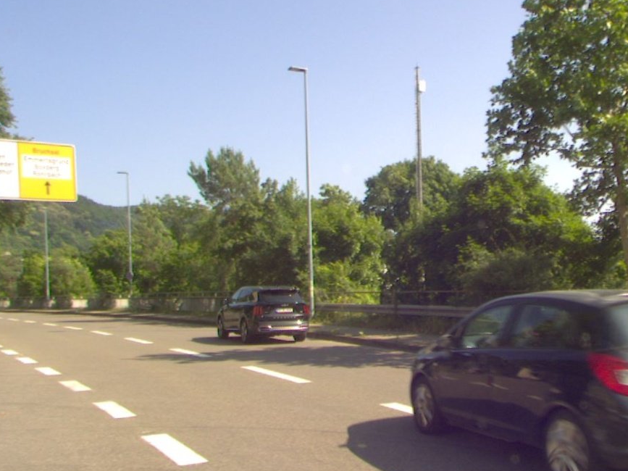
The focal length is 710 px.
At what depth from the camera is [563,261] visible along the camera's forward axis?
21761mm

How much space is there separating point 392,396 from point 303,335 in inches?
460

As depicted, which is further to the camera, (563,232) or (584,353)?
(563,232)

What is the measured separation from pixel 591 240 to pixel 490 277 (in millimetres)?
4519

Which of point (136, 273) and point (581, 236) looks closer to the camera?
point (581, 236)

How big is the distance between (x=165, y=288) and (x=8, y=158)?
23967mm

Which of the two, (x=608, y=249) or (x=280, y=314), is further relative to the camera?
(x=280, y=314)

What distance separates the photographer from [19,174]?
101 ft

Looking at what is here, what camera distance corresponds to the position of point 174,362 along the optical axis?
1610 cm

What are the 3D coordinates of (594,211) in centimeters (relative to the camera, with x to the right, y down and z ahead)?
(767, -65, 1870)

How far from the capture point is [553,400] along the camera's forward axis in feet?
16.5

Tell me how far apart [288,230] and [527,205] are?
14.2 metres

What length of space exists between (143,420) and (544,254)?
1376cm

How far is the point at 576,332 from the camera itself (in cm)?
564

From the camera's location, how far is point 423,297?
25.2 metres

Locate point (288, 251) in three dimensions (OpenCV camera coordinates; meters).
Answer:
(-1.06, 0.72, 33.33)

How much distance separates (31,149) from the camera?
31.0m

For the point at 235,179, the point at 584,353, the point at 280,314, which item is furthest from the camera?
the point at 235,179

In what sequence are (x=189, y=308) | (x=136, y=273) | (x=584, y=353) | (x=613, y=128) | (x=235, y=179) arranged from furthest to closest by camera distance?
1. (x=136, y=273)
2. (x=189, y=308)
3. (x=235, y=179)
4. (x=613, y=128)
5. (x=584, y=353)

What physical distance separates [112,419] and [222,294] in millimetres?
37434

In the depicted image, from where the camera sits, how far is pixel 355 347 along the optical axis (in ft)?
64.1

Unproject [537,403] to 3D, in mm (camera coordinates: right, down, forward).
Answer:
(1746, 1267, 5332)

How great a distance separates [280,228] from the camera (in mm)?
33825
